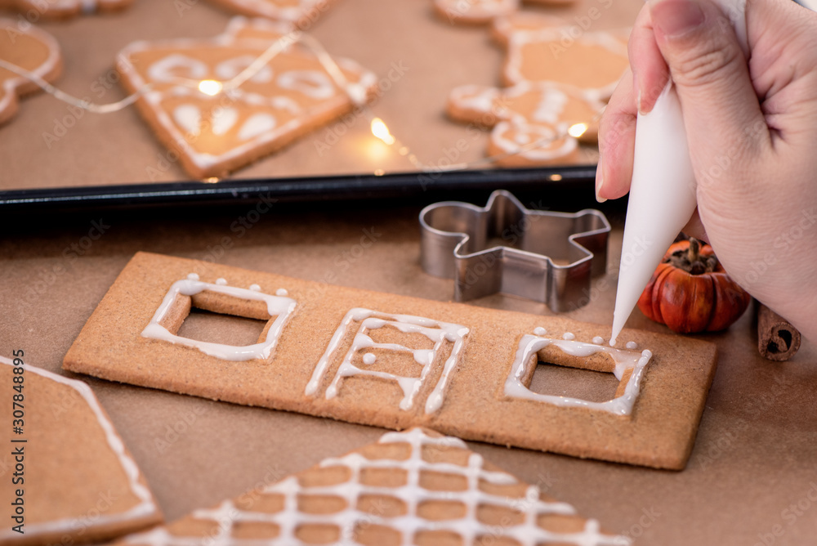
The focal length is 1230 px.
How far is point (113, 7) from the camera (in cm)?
50.6
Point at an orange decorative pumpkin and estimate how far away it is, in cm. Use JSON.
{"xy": [693, 291], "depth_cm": 34.0}
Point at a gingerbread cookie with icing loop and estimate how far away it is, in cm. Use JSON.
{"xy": [239, 107], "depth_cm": 43.1}
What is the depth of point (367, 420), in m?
0.315
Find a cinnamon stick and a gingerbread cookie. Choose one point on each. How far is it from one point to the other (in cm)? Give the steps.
Cinnamon stick: at (775, 335), depth ≈ 33.4 cm
Gingerbread cookie: at (401, 360), depth ≈ 32.9 cm
Difference across the image ≈ 10.2 cm
Depth difference = 33.4 − 32.9 = 0.5 cm
Distance = √(difference across the image² + depth difference²) = √(10.2² + 0.5²) = 10.2 cm
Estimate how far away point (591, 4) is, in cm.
52.8
